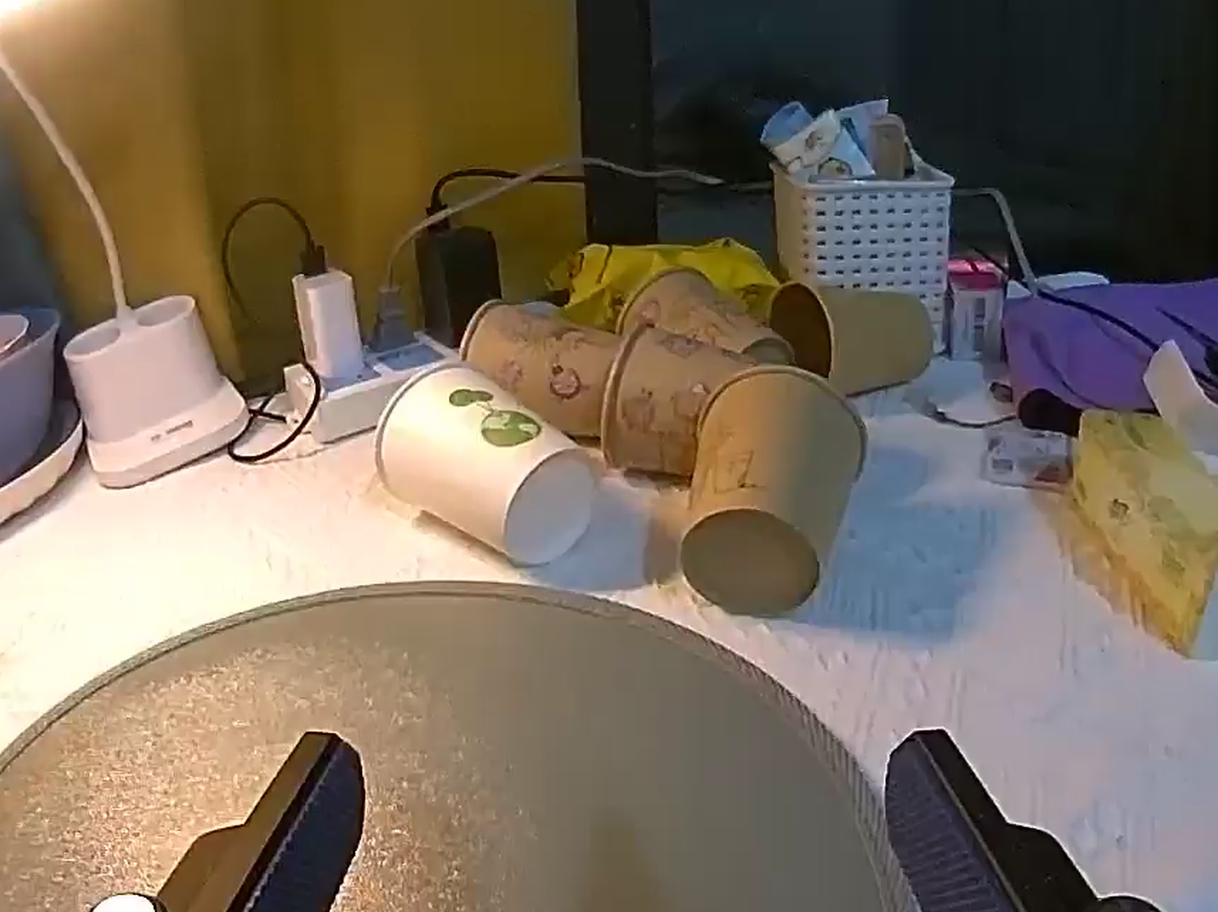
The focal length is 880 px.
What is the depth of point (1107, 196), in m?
0.860
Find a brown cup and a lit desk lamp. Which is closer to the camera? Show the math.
Brown cup: at (768, 489), depth ≈ 30.1 cm
Lit desk lamp: at (125, 375), depth ≈ 45.5 cm
Depths: 30.1 < 45.5
Closer: brown cup
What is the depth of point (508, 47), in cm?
45.9
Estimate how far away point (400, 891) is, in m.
0.221
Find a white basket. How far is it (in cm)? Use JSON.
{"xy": [860, 226], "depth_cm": 48.3}
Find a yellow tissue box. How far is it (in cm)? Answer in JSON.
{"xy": [1177, 532], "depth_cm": 28.0}
